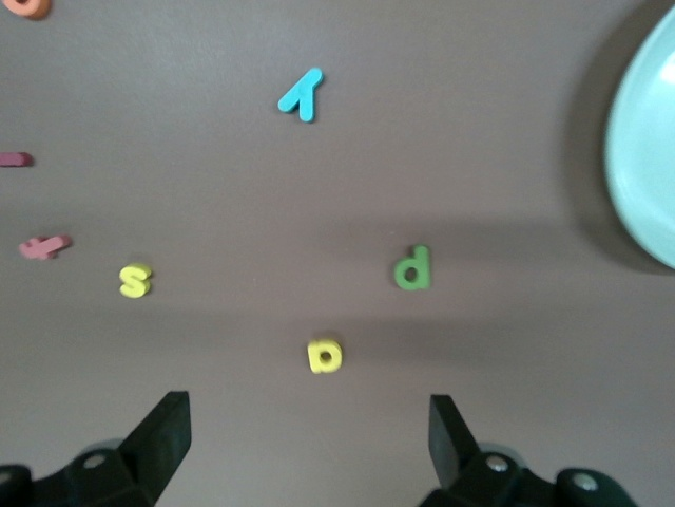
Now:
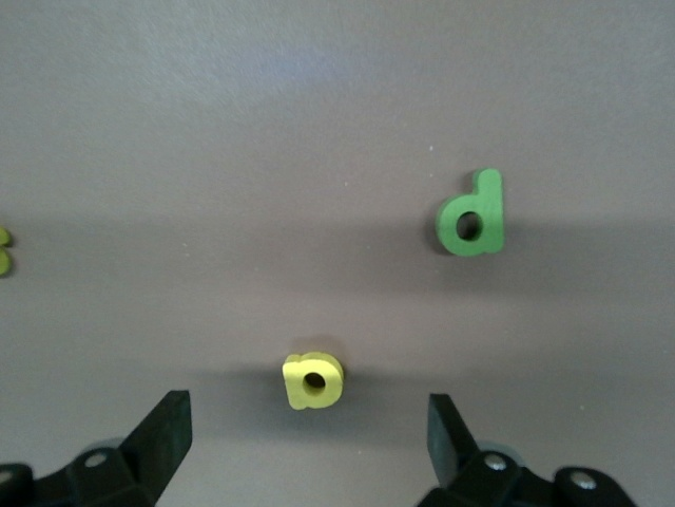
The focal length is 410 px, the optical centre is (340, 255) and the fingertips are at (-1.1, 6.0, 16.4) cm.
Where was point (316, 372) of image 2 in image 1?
[327, 351]
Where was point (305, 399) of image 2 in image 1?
[320, 367]
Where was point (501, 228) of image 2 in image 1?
[429, 276]
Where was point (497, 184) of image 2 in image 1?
[426, 254]
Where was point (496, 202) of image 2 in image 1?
[425, 263]
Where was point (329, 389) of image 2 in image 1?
[334, 361]
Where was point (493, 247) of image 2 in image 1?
[424, 286]
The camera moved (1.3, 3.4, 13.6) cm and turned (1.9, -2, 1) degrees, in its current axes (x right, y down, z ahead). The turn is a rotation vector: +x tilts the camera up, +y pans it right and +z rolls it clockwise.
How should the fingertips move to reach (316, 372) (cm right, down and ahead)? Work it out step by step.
Same point in image 1: (327, 351)
Lens distortion: small
With the camera's turn undone = (327, 351) rotated by (-1.9, 2, -1) degrees = (343, 366)
Shift in x = 343 - 316 = 27 px
Pixels from centre = 343 - 340 = 3 px
Depth = (focal length * move right - pixels from centre * move ahead) / shift = (410 * 1.3 - 3 * 13.6) / 27 = (533 - 40.8) / 27 = 492.2 / 27 = 18.2 cm
Right of the camera = (x - centre x) * depth / focal length = (316 - 340) * 18.2 / 410 = -1.1 cm
Down from the camera = (y - centre y) * depth / focal length = (372 - 255) * 18.2 / 410 = 5.2 cm
From the fingertips = (right, down, depth) - fingertips = (-1.1, 5.2, 18.2) - (-1.1, 6.0, 16.4) = (0.0, -0.8, 1.8) cm
Between the fingers? no
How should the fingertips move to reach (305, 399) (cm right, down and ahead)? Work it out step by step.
Same point in image 1: (320, 367)
Lens distortion: small
With the camera's turn undone = (320, 367) rotated by (-1.9, 2, -1) degrees = (336, 382)
Shift in x = 336 - 305 = 31 px
Pixels from centre = 336 - 340 = -4 px
Depth = (focal length * move right - pixels from centre * move ahead) / shift = (410 * 1.3 - (-4) * 13.6) / 31 = (533 - (-54.4)) / 31 = 587.4 / 31 = 18.9 cm
Right of the camera = (x - centre x) * depth / focal length = (305 - 340) * 18.9 / 410 = -1.6 cm
Down from the camera = (y - centre y) * depth / focal length = (399 - 255) * 18.9 / 410 = 6.6 cm
From the fingertips = (right, down, depth) - fingertips = (-1.6, 6.6, 18.9) - (-1.1, 6.0, 16.4) = (-0.5, 0.6, 2.5) cm
Between the fingers? no
